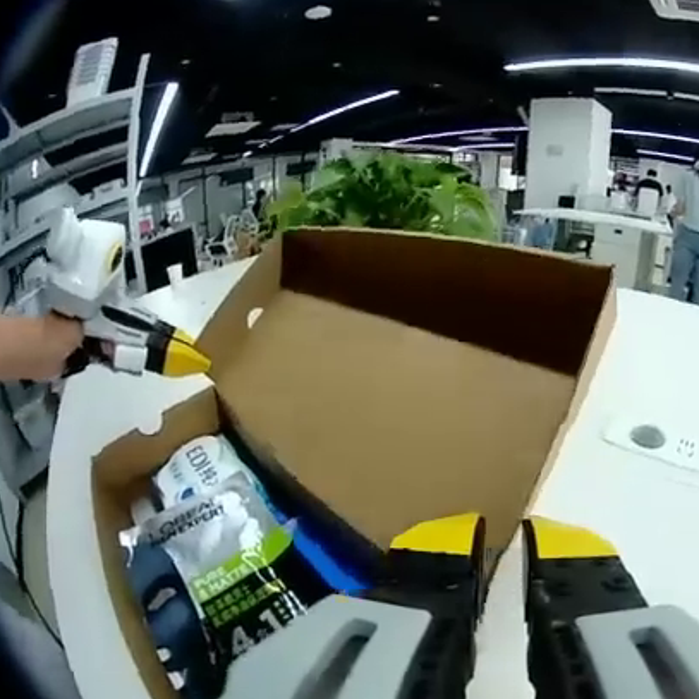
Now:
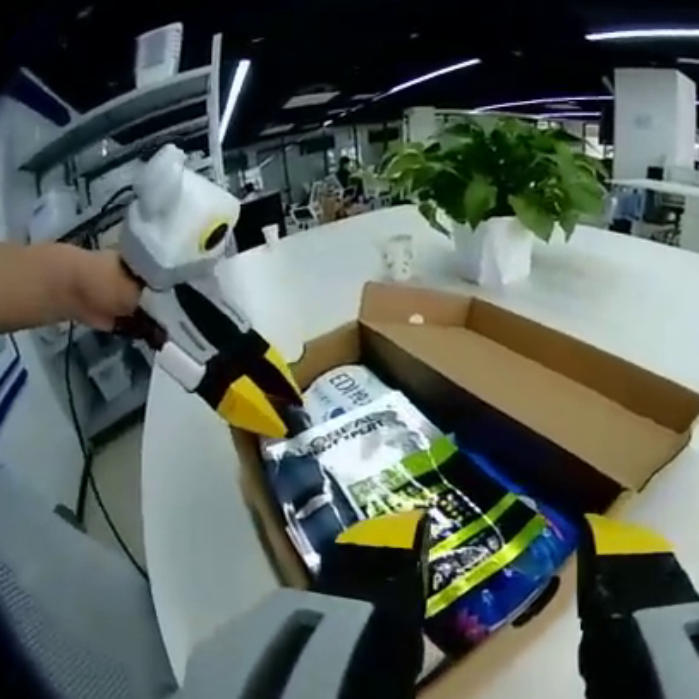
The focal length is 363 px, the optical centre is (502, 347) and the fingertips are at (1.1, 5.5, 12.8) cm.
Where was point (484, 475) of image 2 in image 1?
[313, 572]
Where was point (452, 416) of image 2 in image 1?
[296, 498]
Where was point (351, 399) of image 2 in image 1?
[201, 477]
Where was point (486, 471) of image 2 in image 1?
[316, 567]
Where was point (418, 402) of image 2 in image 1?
[265, 482]
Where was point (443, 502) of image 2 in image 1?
[277, 603]
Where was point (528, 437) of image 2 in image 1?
[354, 527]
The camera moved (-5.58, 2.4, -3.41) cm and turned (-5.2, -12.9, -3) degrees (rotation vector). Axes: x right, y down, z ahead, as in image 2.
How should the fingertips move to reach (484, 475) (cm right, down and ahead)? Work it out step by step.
Match in image 1: (313, 572)
Lens distortion: too large to triangulate
Depth by eye ≈ 20.6 cm
Right of the camera ≈ -1.0 cm
Down from the camera ≈ 7.6 cm
Offset = (right, down, depth) - fingertips = (-1.0, 7.6, 20.6) - (1.1, 5.5, 12.8) = (-2.1, 2.1, 7.8) cm
Between the fingers? no
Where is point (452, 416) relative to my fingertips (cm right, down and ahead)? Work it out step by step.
Match in image 1: (296, 498)
Lens distortion: too large to triangulate
Depth by eye ≈ 26.0 cm
Right of the camera = (x - centre x) · depth / focal length = (452 - 502) · 26.0 / 363 = -3.6 cm
Down from the camera = (y - centre y) · depth / focal length = (416 - 347) · 26.0 / 363 = 4.9 cm
Offset = (right, down, depth) - fingertips = (-3.6, 4.9, 26.0) - (1.1, 5.5, 12.8) = (-4.7, -0.6, 13.2) cm
Between the fingers? no
